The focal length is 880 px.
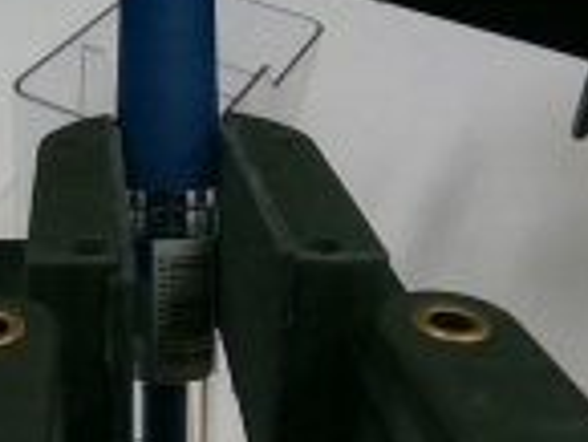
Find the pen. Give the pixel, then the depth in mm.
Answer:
(168,127), 94 mm

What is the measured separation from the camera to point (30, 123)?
259mm

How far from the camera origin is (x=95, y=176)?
87 millimetres

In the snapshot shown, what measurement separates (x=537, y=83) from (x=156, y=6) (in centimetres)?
46.0

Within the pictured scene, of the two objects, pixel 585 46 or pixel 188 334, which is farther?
pixel 585 46

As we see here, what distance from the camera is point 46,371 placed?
64 mm

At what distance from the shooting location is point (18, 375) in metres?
0.063

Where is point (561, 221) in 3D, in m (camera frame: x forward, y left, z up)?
(0.433, -0.117, 0.000)

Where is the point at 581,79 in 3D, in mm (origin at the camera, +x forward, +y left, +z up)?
(535, -155, 79)

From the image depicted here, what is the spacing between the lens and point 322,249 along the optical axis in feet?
0.265

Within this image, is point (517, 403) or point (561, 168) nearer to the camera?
point (517, 403)

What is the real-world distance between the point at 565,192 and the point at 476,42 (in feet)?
0.448

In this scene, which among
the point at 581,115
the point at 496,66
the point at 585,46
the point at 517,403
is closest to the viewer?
the point at 517,403

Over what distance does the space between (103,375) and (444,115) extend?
42.2cm

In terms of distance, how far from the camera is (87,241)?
0.252ft

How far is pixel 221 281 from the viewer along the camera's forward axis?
97 millimetres

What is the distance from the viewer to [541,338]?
0.372 meters
